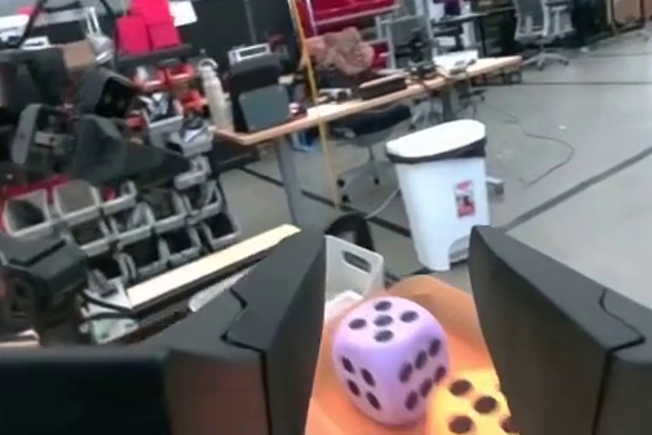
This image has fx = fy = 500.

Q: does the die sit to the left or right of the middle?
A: Right.
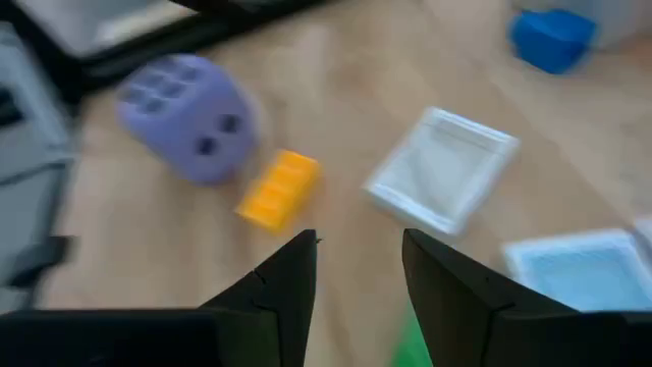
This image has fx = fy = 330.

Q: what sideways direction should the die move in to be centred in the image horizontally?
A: Right.
